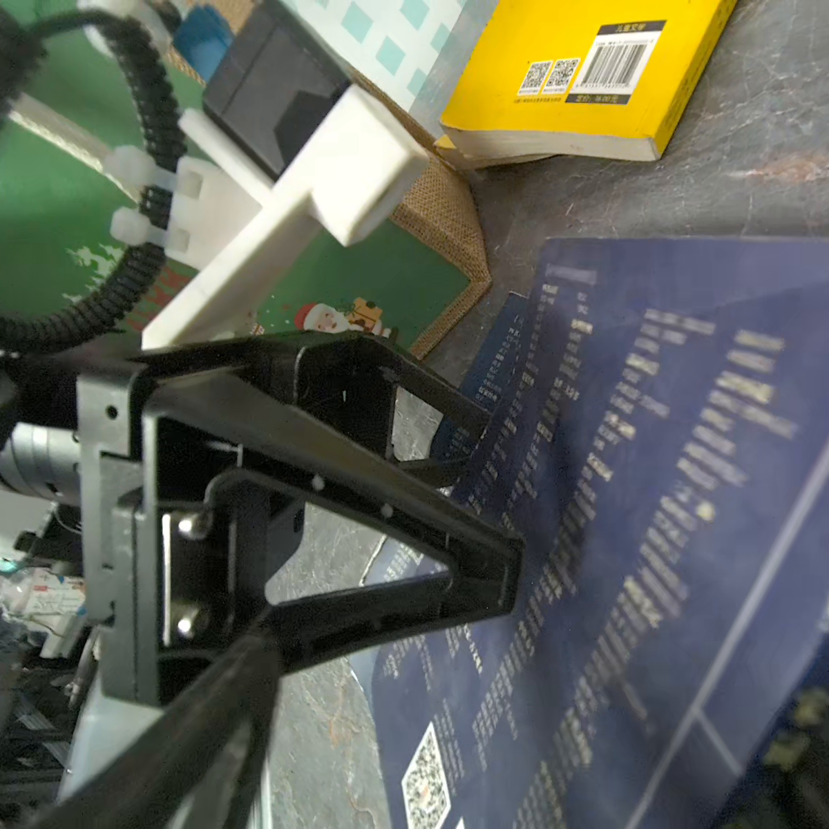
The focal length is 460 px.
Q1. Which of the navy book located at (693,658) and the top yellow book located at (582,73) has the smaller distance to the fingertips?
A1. The hand is nearer to either the navy book located at (693,658) or the top yellow book located at (582,73), and that one is the navy book.

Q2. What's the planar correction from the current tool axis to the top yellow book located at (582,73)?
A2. To line the gripper up with the top yellow book located at (582,73) in its own frame, it should move 4.7 cm right and 12.0 cm up.

